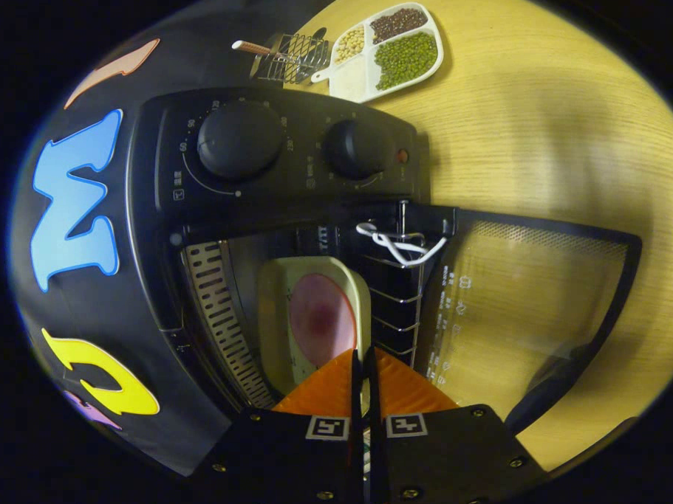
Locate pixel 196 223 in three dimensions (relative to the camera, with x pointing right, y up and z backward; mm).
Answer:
(-60, 14, -88)

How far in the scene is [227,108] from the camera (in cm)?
7.3

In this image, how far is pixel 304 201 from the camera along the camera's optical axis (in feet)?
0.37

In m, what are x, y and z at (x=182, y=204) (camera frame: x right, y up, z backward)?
(-0.063, 0.022, -0.079)

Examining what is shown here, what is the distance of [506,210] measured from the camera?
12.4 cm

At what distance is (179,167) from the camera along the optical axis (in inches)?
2.93

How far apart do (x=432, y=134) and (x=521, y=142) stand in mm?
73

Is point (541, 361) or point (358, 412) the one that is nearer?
point (358, 412)

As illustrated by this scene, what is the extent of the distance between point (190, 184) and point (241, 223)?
1.25 inches

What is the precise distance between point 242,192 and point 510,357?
0.21 m

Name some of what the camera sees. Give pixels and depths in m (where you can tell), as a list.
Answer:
- black electric oven [284,159]: 0.098 m
- cream square dish [277,314]

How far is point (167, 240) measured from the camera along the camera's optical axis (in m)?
0.08

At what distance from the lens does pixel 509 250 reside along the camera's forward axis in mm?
126

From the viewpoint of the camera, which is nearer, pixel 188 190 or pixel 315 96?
pixel 188 190

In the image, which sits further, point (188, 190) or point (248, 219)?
point (248, 219)

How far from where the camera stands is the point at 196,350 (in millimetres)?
91

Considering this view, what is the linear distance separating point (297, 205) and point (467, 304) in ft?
0.47

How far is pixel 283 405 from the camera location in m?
0.08
